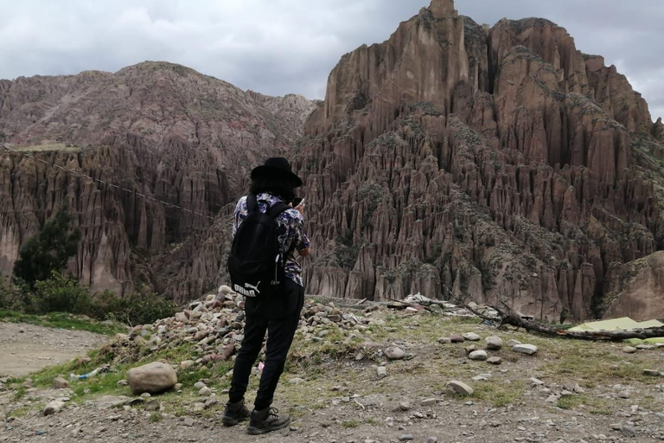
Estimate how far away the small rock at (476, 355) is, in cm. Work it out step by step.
Opposite edges: (468, 355), (488, 355)
Real span ~ 24.7 cm
Span in the image = 488 - 468 = 20 px
Focal length ~ 530 px
Depth = focal length * real span / span in the image = 530 * 24.7 / 20 = 654.5 cm
